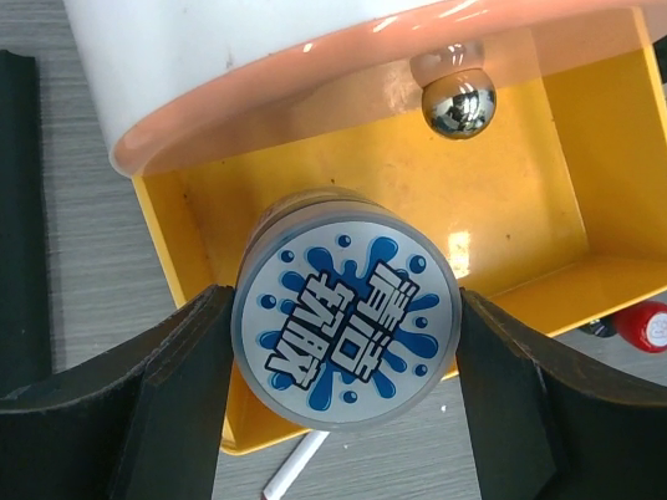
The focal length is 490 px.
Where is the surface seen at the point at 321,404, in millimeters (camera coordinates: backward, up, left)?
(-133, -42, 3)

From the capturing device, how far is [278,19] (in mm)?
105

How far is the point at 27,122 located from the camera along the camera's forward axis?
0.315m

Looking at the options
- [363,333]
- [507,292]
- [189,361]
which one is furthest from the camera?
[507,292]

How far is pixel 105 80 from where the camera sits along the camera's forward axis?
0.137m

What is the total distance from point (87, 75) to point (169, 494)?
12.1 centimetres

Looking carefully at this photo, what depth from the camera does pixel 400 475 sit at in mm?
376

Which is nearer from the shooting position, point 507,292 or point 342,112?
point 342,112

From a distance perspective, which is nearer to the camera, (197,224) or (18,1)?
(197,224)

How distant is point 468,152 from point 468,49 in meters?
0.147

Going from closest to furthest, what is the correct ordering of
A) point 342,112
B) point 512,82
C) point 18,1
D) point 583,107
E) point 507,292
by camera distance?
point 342,112
point 512,82
point 583,107
point 507,292
point 18,1

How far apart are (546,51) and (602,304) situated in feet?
0.379

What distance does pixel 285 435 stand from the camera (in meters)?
0.183

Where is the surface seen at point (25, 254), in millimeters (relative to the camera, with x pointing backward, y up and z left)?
(-322, -3, 198)

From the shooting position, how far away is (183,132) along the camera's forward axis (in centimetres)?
13.0

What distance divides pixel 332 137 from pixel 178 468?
187 millimetres

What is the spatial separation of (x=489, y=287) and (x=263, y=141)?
0.163 metres

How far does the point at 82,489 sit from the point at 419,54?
10.7 centimetres

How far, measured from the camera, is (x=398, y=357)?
0.132 m

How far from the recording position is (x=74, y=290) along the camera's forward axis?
335 mm

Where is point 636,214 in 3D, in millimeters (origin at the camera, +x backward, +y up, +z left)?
(-230, 17, -148)

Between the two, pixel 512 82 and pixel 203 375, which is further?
pixel 512 82

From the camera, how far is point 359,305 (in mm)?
129
